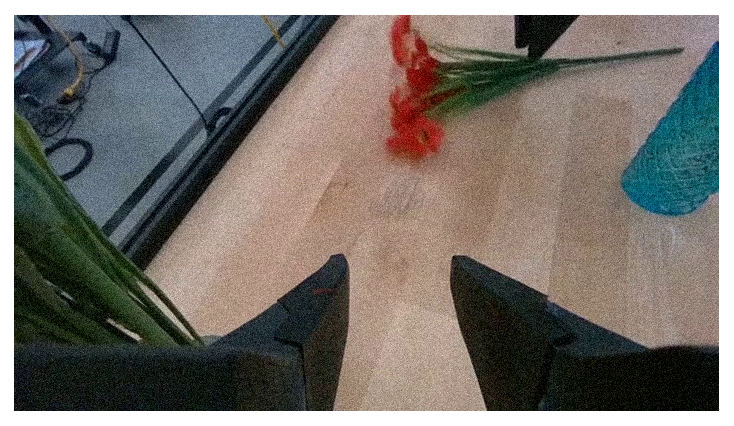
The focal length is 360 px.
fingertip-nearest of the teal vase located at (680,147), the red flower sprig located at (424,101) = teal vase
